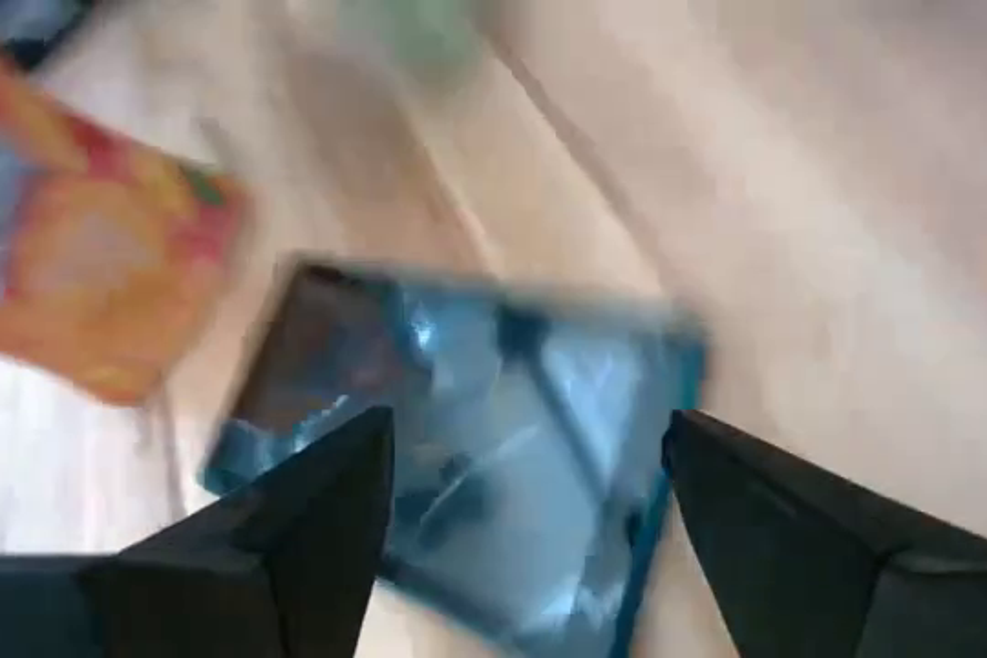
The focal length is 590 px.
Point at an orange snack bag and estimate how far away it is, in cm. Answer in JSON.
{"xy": [66, 229], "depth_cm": 24.3}
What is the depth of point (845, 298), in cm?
19.3
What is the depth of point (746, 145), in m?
0.231
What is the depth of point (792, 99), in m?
0.230
